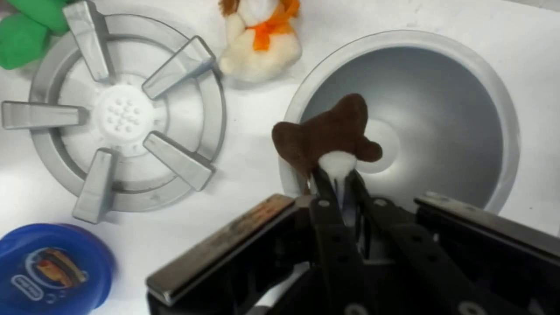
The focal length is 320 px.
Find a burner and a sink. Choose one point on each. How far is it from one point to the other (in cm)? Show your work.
Burner: at (123, 113), depth ≈ 21.4 cm
Sink: at (450, 109), depth ≈ 22.8 cm
Offset across the image ≈ 22.6 cm
Depth offset = 22.8 − 21.4 = 1.4 cm
Distance = √(offset across the image² + depth offset²) = √(22.6² + 1.4²) = 22.6 cm
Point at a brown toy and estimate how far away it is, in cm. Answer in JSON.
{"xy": [327, 131], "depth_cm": 17.4}
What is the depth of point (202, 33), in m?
0.227
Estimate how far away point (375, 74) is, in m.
0.232
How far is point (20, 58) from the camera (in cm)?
21.3
